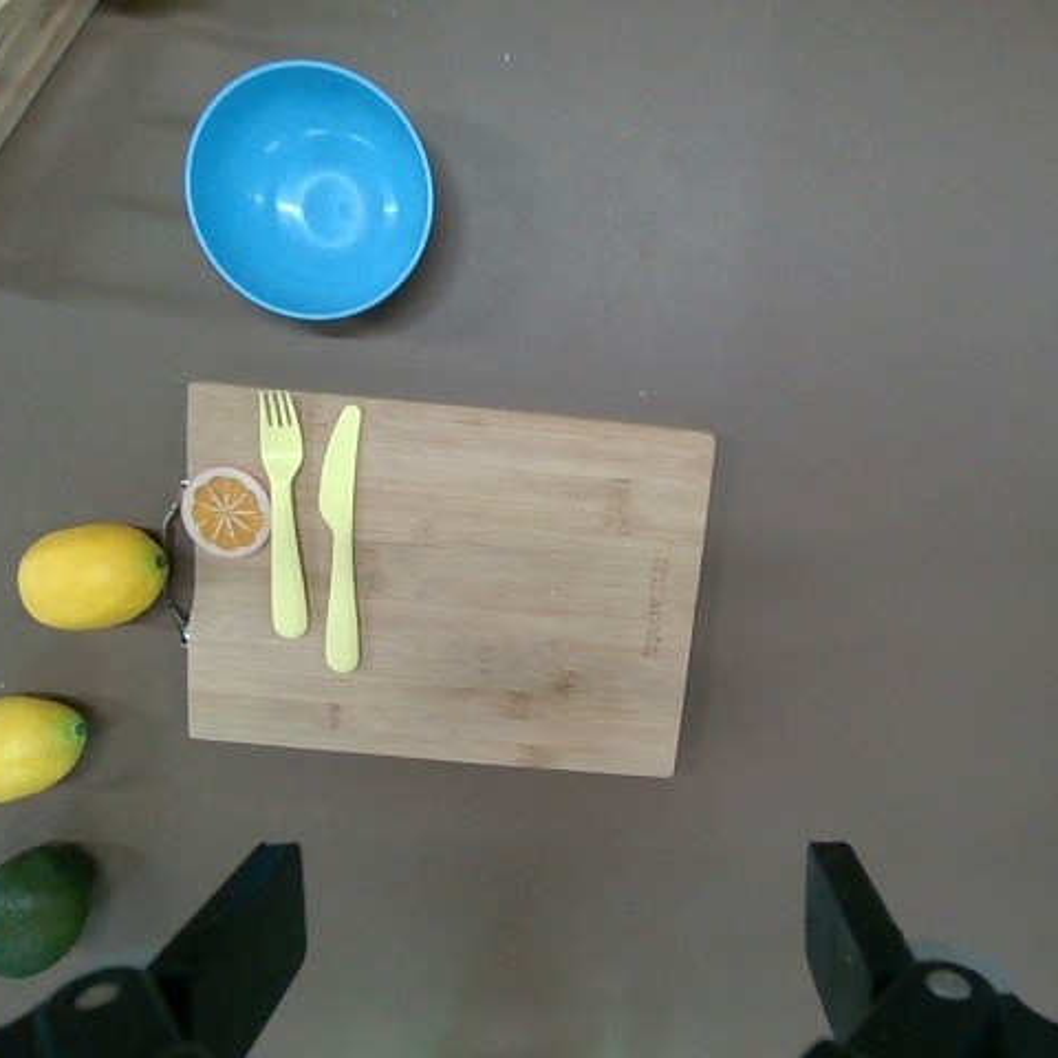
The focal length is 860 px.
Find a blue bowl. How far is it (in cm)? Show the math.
Position in the image: (307, 181)
Opposite edges: (309, 60), (309, 318)
Span in the image = 318 - 60 = 258 px
Real span: about 13.5 cm
Distance = focal length * real span / span in the image = 860 * 13.5 / 258 = 45.0 cm
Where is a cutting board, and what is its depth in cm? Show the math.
Position in the image: (527, 545)
Opposite edges: (195, 559), (695, 608)
Span in the image = sqrt((695 - 195)^2 + (608 - 559)^2) = 502 px
Real span: about 32.4 cm
Distance = focal length * real span / span in the image = 860 * 32.4 / 502 = 55.5 cm
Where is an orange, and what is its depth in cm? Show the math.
Position in the image: (223, 501)
Opposite edges: (225, 468), (225, 556)
Span in the image = 556 - 468 = 88 px
Real span: about 5.6 cm
Distance = focal length * real span / span in the image = 860 * 5.6 / 88 = 54.7 cm
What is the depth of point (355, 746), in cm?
57.7
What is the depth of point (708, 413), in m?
0.550
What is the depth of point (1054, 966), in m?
0.644
